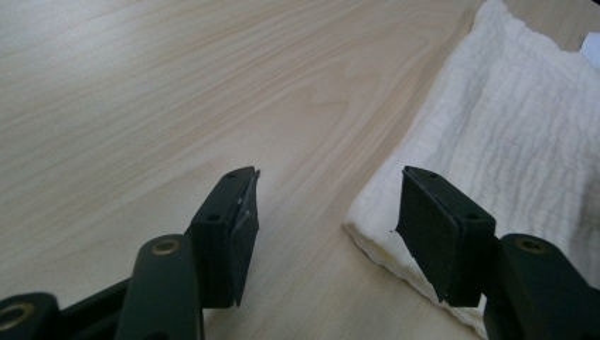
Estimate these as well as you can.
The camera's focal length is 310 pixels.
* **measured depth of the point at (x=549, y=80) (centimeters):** 24.9
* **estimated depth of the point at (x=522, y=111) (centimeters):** 22.0
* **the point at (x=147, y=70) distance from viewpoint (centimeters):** 16.0
